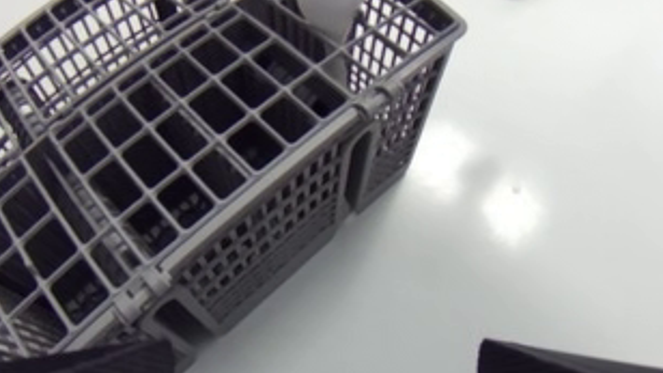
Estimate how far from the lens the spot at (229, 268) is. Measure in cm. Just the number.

18.6

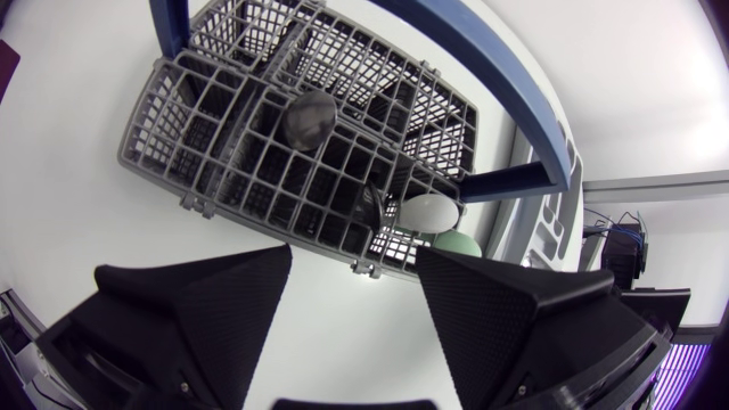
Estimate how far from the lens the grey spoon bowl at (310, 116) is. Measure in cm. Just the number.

12.4

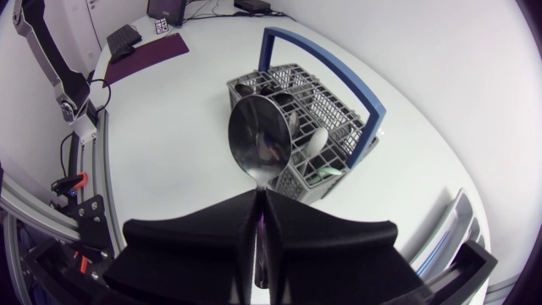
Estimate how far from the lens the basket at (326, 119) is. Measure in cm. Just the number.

31.8

